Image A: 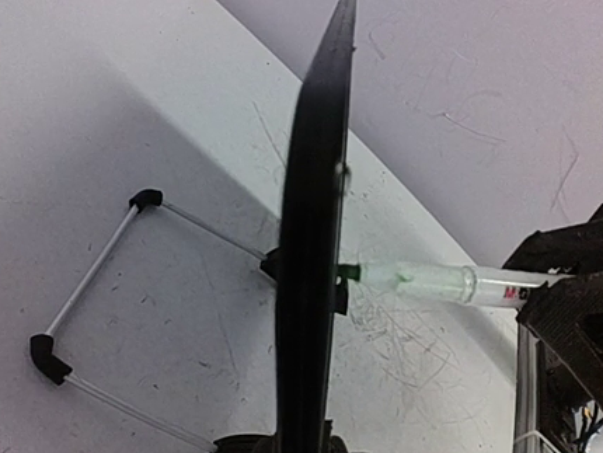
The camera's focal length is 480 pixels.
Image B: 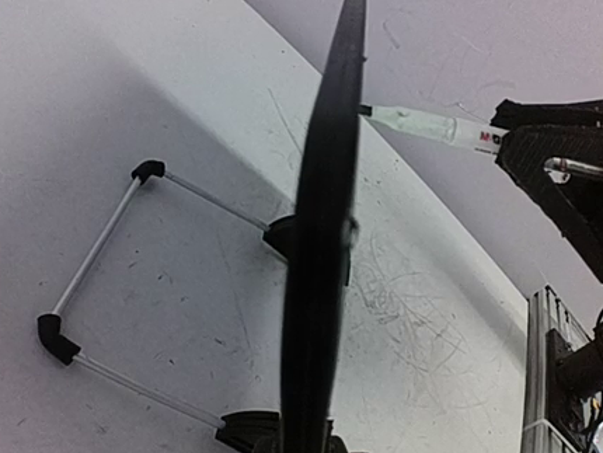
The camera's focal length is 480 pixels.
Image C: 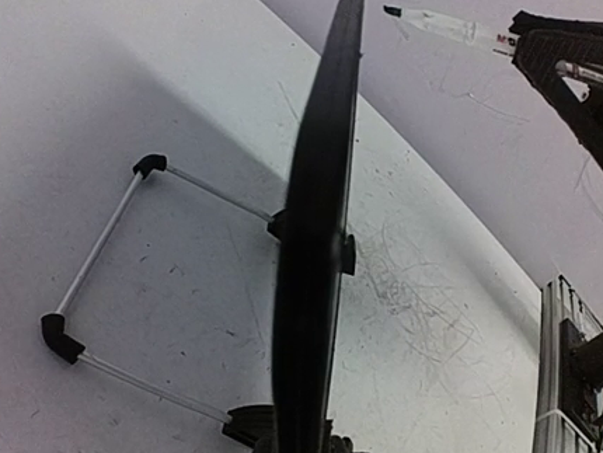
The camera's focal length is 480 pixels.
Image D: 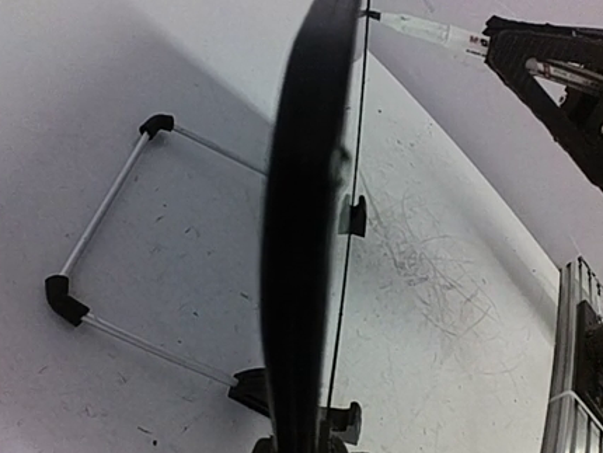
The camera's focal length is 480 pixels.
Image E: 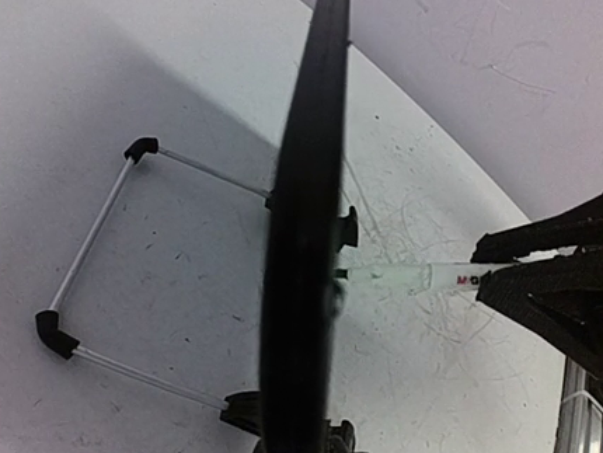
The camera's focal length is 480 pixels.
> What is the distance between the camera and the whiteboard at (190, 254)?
28.2 centimetres
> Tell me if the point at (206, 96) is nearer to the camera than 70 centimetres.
yes
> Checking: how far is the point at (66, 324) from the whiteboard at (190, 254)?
9.0 centimetres
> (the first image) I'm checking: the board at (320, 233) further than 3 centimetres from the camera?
yes
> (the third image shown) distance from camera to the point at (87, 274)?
23.8 centimetres
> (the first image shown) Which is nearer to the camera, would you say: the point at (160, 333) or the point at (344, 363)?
the point at (160, 333)
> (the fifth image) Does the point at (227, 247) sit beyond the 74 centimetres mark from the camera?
no
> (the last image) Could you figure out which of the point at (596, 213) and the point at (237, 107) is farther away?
the point at (237, 107)
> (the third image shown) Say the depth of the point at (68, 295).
22.3 centimetres
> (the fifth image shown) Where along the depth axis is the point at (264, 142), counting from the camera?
39.2 centimetres
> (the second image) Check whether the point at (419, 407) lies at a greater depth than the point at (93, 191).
yes
